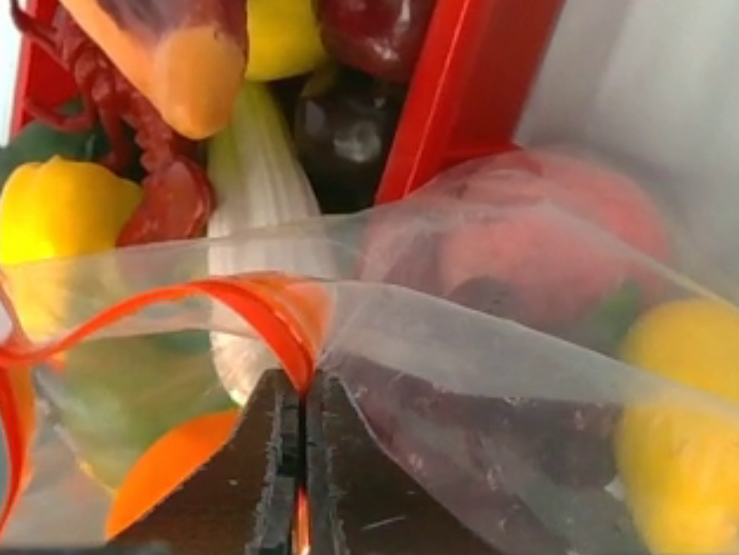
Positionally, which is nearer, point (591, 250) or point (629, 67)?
point (591, 250)

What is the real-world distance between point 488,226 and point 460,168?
0.93 inches

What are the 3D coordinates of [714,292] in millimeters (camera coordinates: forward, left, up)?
(308, -113, -5)

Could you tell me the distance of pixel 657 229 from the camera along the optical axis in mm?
313

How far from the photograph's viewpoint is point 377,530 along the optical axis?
84mm

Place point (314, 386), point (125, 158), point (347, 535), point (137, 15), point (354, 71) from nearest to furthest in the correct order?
point (347, 535), point (314, 386), point (137, 15), point (354, 71), point (125, 158)

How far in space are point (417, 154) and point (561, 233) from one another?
0.054 meters

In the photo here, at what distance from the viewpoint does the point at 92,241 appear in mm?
402

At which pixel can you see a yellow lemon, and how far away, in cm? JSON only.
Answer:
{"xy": [714, 445], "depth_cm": 24.7}

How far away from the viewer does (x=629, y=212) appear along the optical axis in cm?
31.1

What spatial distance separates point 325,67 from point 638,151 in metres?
0.125

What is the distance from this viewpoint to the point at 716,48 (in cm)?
31.3

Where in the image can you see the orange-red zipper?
(222, 290)

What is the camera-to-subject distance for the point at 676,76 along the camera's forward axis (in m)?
0.324

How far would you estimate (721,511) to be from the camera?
0.797ft

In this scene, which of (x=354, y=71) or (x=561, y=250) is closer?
(x=561, y=250)

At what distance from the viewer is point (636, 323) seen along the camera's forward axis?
0.923 feet

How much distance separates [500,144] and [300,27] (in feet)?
0.294

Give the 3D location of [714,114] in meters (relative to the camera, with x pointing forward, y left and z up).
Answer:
(0.316, -0.116, 0.055)
